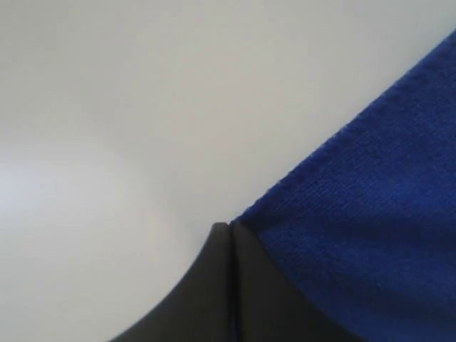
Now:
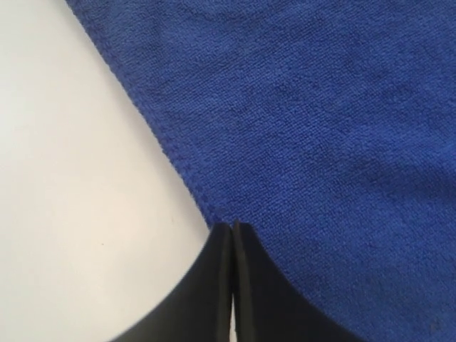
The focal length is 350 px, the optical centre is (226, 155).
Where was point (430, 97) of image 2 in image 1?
out of view
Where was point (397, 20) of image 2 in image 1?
out of view
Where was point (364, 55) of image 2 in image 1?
out of view
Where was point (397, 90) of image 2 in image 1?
out of view
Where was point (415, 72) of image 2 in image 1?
out of view
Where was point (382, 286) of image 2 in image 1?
out of view
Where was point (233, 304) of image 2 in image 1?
on the gripper
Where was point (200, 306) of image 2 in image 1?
on the gripper
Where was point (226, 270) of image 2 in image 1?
on the gripper
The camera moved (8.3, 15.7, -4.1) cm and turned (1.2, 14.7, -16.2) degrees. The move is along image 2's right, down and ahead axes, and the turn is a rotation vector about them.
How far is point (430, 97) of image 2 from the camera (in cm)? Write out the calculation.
Same point in image 1: out of view, so can't triangulate
Depth by eye: about 15.1 cm
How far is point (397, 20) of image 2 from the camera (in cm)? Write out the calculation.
Same point in image 1: out of view, so can't triangulate
Depth by eye: about 15.5 cm
